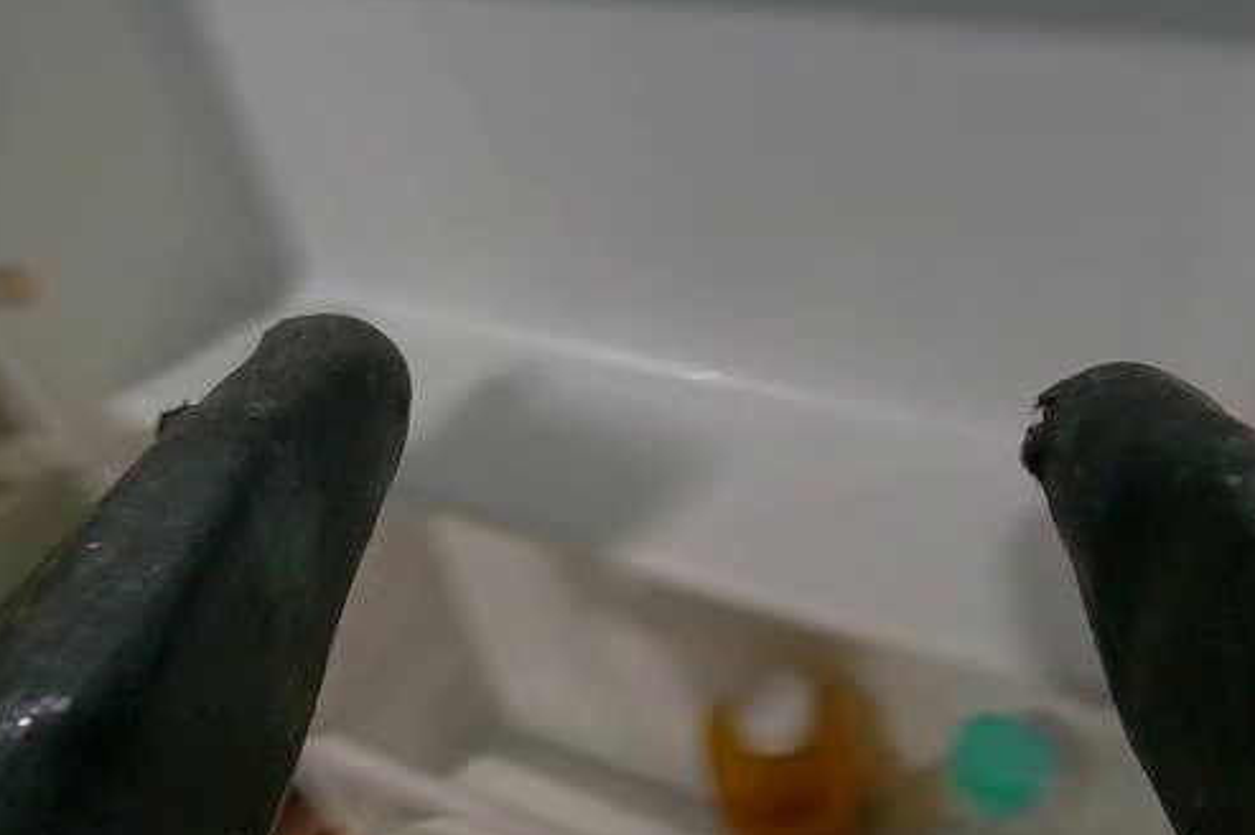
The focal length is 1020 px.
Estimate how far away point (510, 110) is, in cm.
22.3
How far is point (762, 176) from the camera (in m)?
0.204
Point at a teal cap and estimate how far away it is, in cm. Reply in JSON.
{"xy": [1001, 759], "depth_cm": 29.9}
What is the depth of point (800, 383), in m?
0.236
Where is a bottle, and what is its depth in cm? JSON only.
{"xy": [787, 742], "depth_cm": 36.1}
